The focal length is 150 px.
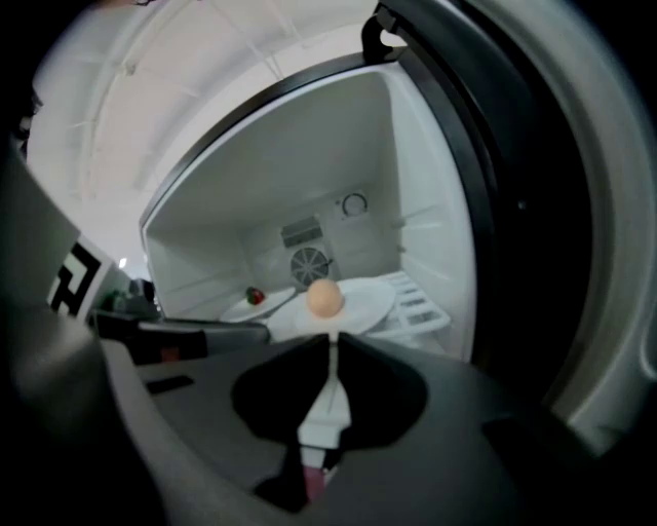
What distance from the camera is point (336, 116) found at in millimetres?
99

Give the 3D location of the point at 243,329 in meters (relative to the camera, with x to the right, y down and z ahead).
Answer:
(-0.072, 0.057, 0.111)

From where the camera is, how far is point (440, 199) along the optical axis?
80 mm

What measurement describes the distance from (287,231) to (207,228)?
0.552 ft

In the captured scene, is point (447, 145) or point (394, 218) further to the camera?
point (394, 218)

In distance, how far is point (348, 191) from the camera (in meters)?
0.27

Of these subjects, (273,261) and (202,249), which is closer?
(202,249)

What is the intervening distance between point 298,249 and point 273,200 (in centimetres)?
10.9

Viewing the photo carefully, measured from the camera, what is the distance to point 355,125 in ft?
0.37

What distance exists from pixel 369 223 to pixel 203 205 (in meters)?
0.26

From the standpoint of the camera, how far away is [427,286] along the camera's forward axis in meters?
0.14

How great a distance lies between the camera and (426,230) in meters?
0.12

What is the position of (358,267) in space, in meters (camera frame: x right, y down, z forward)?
(0.052, 0.015, 0.293)

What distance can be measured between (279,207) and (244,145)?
0.568 ft

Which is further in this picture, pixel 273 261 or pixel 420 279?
pixel 273 261

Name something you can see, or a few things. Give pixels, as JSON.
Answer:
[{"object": "egg", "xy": [324, 298]}]

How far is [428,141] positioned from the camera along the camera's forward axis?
0.223 ft

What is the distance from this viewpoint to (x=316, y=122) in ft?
0.34
